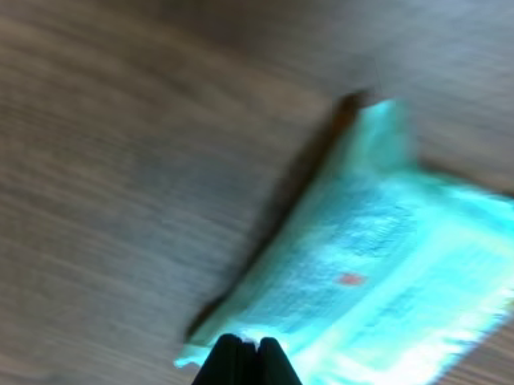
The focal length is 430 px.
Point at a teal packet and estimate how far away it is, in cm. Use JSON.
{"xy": [408, 256], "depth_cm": 12.0}
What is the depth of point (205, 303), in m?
0.172
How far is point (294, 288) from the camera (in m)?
0.135
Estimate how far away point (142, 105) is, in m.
0.141
